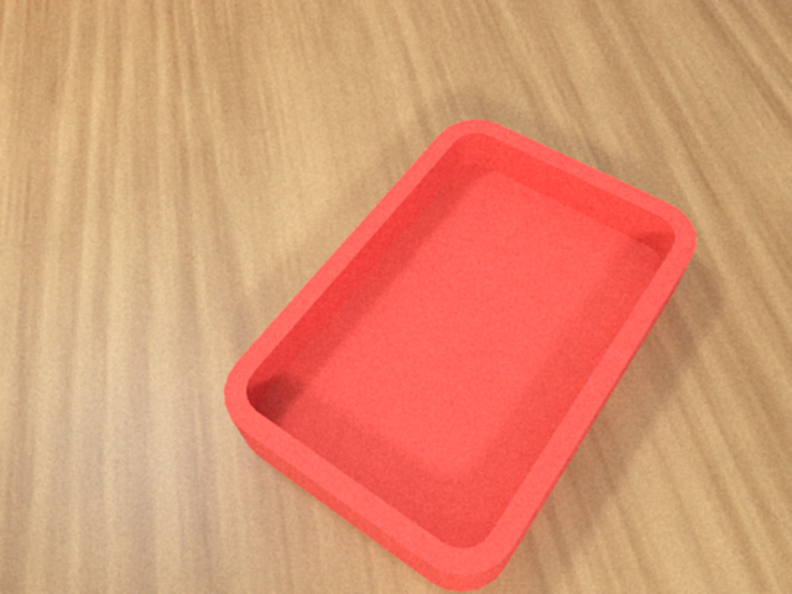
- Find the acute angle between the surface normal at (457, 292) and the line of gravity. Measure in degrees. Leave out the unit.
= 0
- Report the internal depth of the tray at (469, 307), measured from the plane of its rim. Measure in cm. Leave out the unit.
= 2
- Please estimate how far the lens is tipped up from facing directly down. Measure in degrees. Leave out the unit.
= 31
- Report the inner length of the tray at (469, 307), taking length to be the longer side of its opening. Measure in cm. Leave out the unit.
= 14
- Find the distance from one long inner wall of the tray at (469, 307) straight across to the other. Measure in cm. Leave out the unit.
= 9
